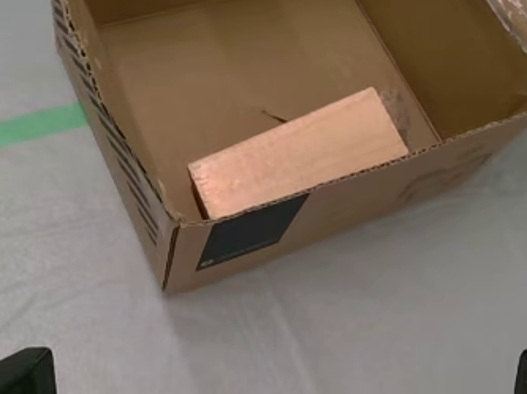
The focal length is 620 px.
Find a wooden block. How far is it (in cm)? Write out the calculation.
Position in the image: (348, 136)
Edge pixels: (199, 199), (391, 119)
Span in pixels = sqrt((391 - 199)**2 + (199 - 119)**2) = 208 px
Real span ~ 12.3 cm
Distance from the camera = focal length * real span / span in pixels = 620 * 12.3 / 208 = 36.7 cm
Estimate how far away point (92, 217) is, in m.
0.39
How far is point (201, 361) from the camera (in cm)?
36.9
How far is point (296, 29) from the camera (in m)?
0.46
